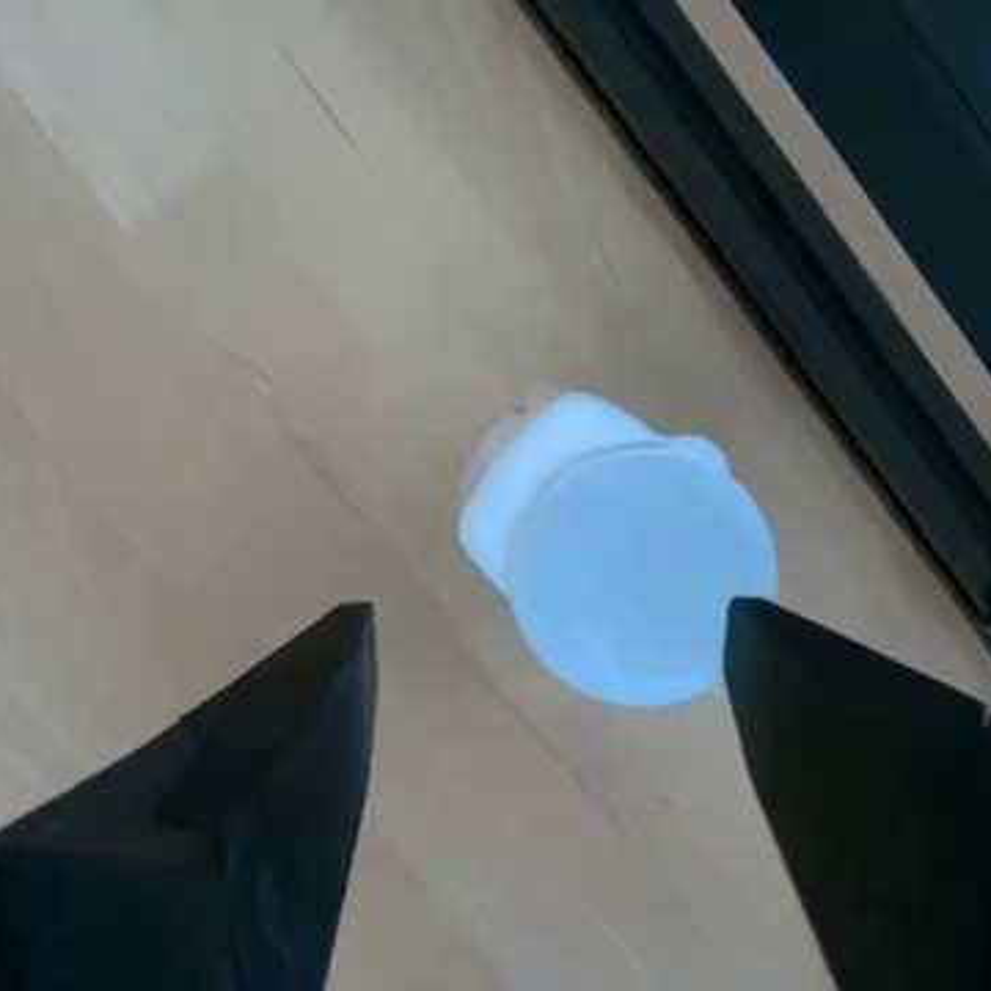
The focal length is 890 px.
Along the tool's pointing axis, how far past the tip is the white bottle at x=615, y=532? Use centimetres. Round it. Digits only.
2
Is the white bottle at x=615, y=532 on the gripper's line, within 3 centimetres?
Yep.
